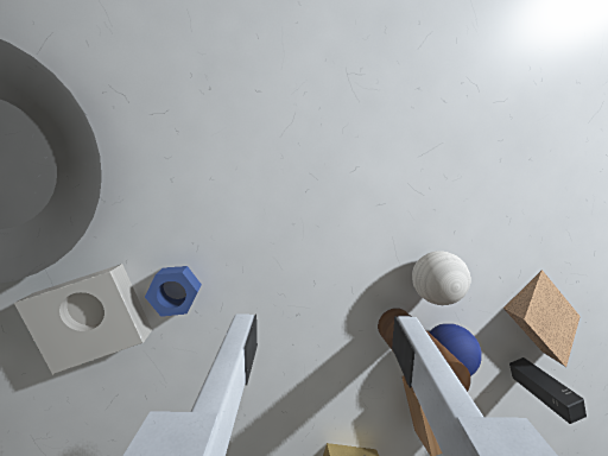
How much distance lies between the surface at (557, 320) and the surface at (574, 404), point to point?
about 71 mm

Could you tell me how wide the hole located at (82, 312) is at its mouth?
about 29 mm

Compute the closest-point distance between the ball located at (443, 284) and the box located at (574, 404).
about 110 mm

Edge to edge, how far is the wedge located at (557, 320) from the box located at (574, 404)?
about 17 mm

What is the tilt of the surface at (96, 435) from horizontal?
about 0 degrees

